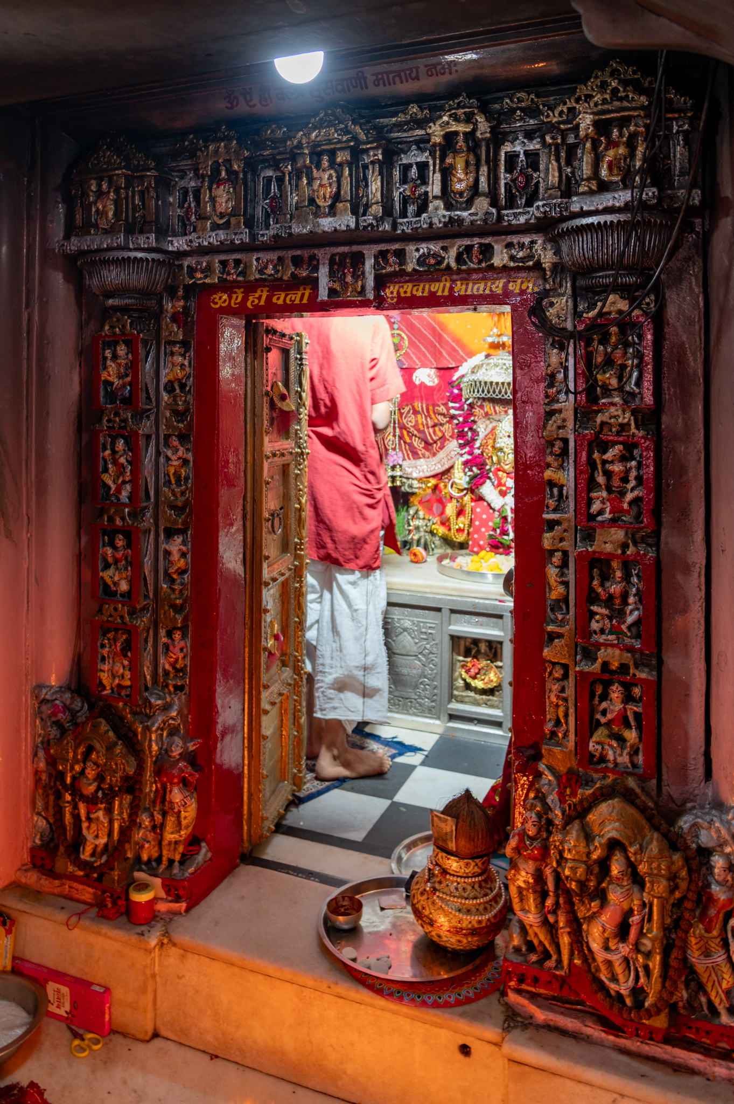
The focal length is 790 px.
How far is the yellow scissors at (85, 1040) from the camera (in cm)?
327.3
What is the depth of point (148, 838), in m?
3.473
